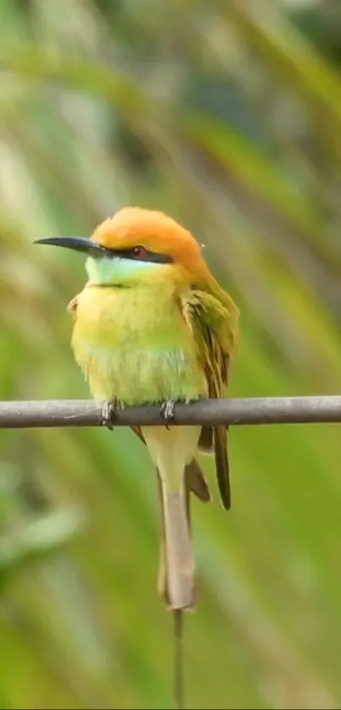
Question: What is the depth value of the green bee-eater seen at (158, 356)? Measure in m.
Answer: Roughly 0.672 m.

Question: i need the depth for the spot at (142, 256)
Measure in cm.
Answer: Maybe 65.2 cm.

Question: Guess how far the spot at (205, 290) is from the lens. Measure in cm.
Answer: 66.6 cm, roughly.

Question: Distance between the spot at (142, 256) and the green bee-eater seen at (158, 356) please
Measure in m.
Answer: Approximately 0.043 m.

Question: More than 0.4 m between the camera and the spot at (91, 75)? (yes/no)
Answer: Yes.

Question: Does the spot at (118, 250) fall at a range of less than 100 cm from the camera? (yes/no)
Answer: Yes.

